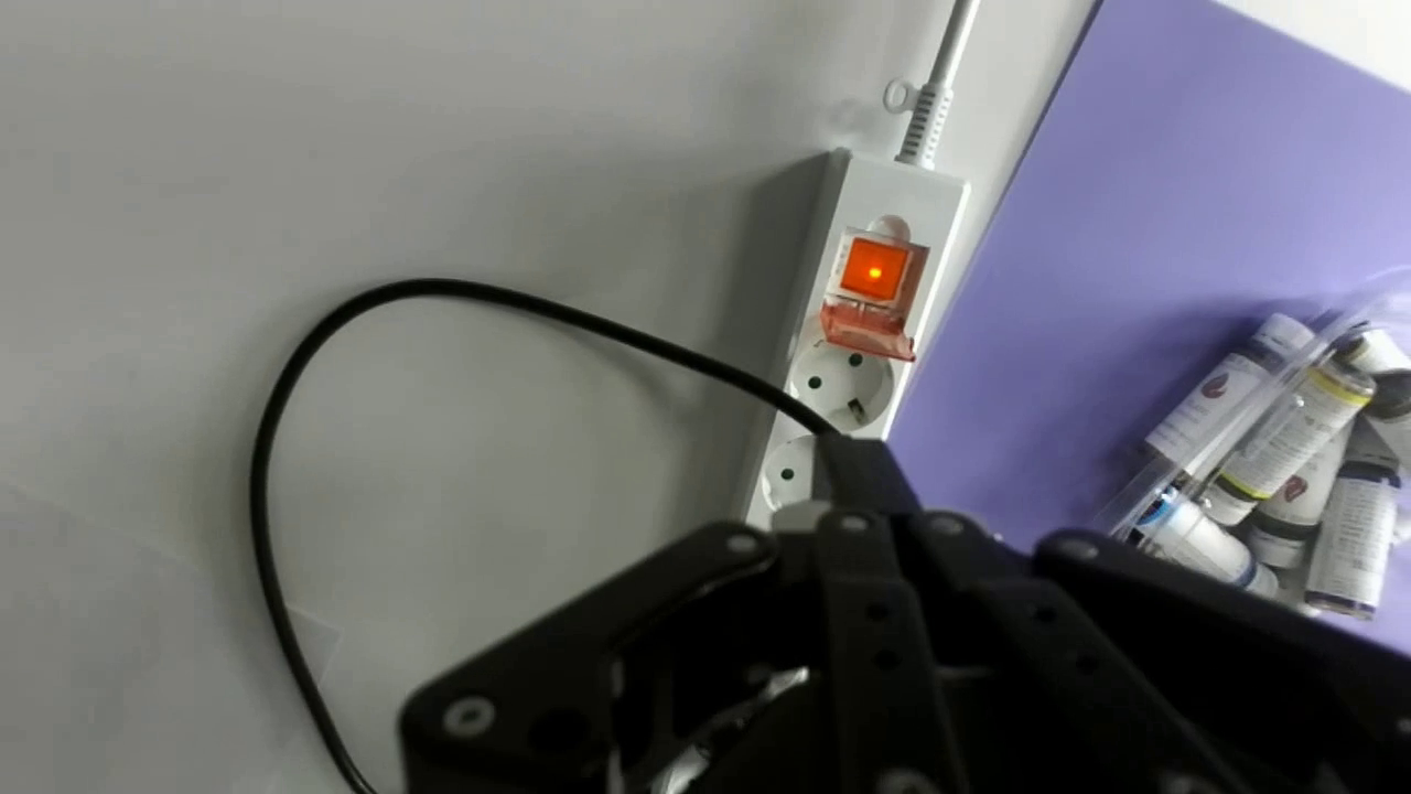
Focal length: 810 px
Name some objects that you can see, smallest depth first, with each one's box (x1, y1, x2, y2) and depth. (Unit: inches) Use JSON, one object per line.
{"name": "white power strip", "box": [745, 149, 969, 527], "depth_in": 11.6}
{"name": "purple sheet", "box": [891, 0, 1411, 549], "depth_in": 12.8}
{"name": "clear plastic container", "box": [1090, 268, 1411, 559], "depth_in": 12.9}

